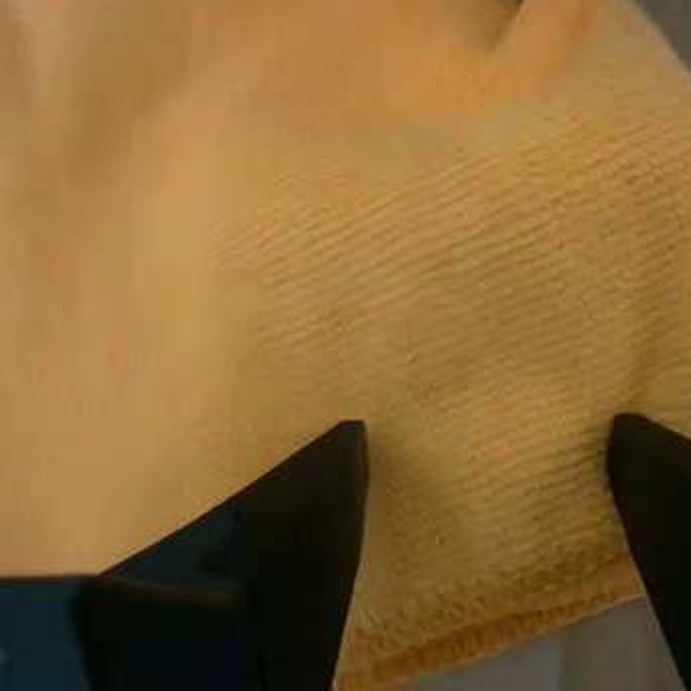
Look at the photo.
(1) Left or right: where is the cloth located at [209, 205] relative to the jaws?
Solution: left
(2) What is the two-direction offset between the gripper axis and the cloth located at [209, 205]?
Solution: left by 0.052 m, up by 0.035 m
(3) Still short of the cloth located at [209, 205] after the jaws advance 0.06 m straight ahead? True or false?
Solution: false
